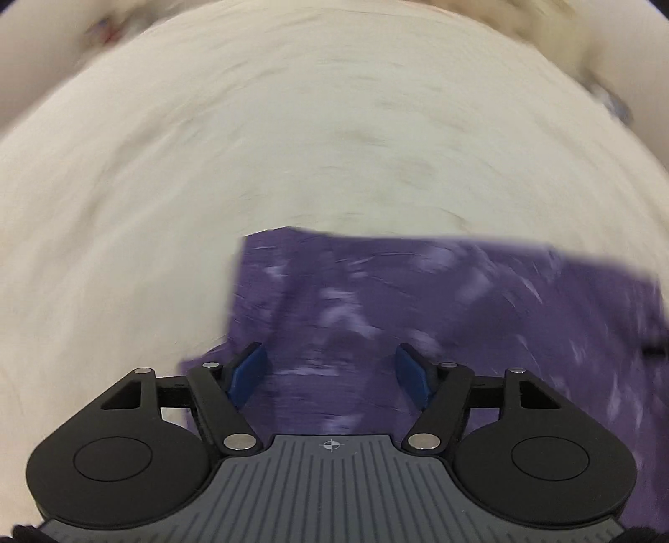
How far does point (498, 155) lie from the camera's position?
0.32 metres

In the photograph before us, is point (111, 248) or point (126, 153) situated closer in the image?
point (111, 248)

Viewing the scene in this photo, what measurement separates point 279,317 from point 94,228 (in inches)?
6.86

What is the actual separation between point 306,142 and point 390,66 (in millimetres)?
333

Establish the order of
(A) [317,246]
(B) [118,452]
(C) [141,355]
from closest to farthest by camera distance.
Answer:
1. (B) [118,452]
2. (C) [141,355]
3. (A) [317,246]

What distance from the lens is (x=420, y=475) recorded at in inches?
1.93

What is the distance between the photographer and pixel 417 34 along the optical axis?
61.0 centimetres

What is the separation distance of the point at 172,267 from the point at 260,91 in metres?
0.29

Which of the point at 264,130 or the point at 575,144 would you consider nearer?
the point at 264,130

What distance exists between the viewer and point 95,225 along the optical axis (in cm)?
19.5

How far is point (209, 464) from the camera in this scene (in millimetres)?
51

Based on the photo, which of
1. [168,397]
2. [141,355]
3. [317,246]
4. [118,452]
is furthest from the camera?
[317,246]

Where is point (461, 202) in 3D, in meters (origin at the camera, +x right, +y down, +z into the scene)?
(0.116, -0.068, 0.258)

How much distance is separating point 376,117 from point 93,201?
316mm

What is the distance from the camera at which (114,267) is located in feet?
0.58

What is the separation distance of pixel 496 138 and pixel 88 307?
1.552ft

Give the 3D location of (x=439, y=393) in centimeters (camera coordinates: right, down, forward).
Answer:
(3.1, 3.4, 8.3)

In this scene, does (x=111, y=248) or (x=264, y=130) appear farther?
(x=264, y=130)

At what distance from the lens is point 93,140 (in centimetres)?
25.9

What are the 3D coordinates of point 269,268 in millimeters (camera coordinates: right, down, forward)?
(-38, -5, 187)

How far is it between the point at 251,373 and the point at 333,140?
0.823 feet

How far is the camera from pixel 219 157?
0.26m

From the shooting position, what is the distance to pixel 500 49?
0.69 metres
